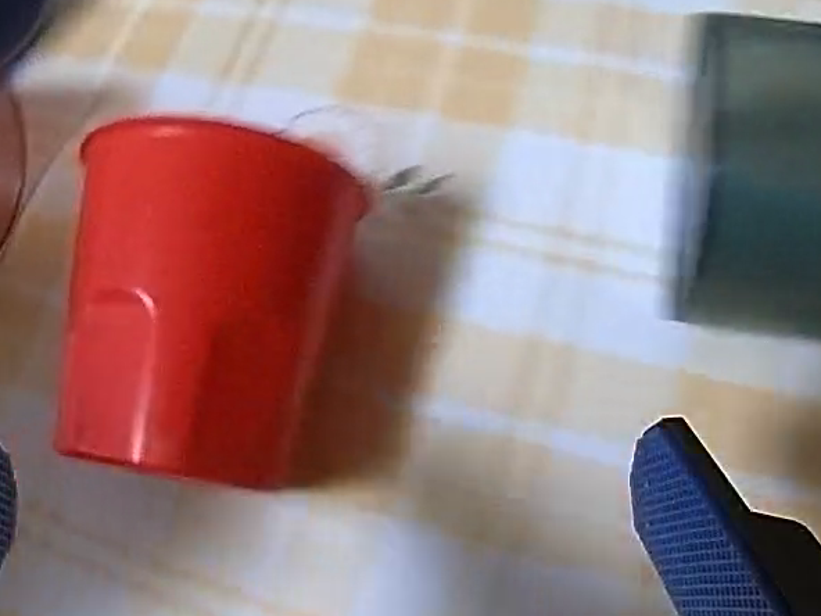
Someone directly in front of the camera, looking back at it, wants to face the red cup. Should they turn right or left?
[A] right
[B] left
A

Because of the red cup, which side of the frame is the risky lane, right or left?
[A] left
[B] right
A

